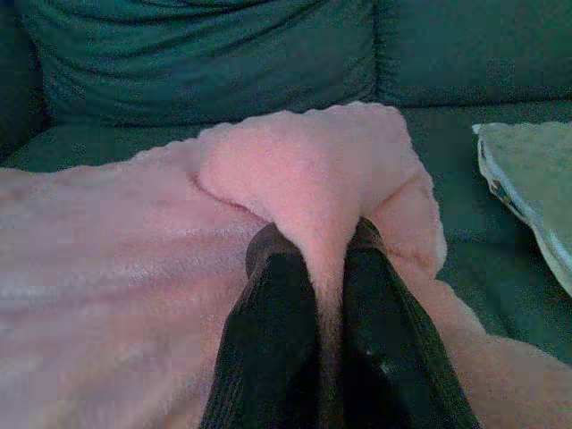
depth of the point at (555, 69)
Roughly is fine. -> Estimated at 51 centimetres.
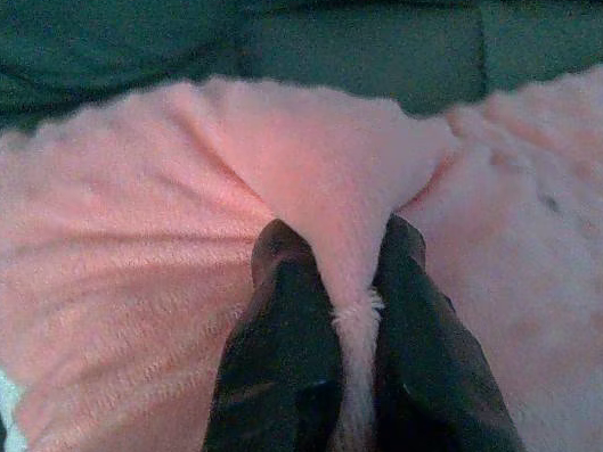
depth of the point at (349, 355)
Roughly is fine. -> Estimated at 6 centimetres.
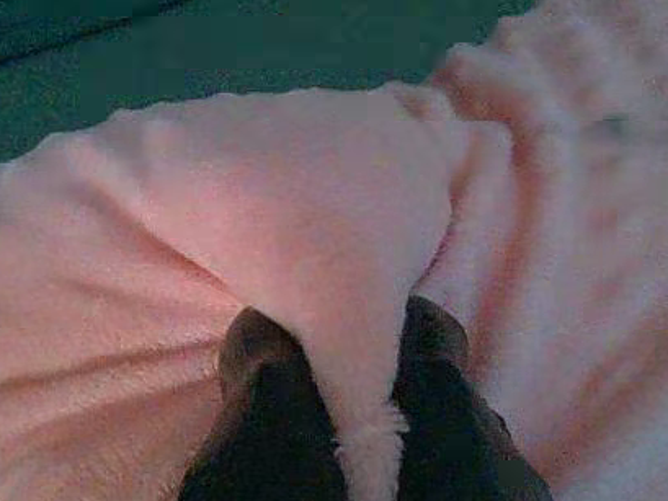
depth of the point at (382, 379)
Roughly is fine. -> Estimated at 7 centimetres.
